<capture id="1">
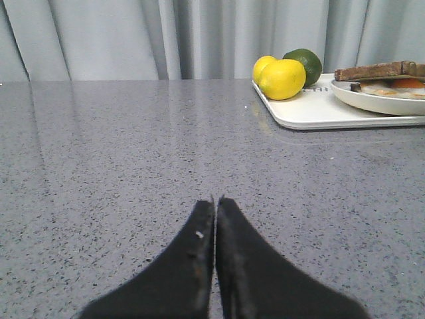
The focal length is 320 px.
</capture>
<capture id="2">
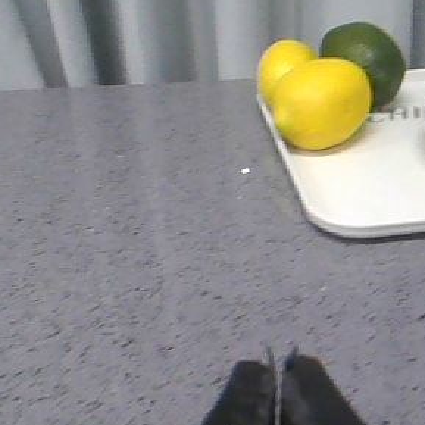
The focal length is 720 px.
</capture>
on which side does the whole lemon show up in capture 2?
right
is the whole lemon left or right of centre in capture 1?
right
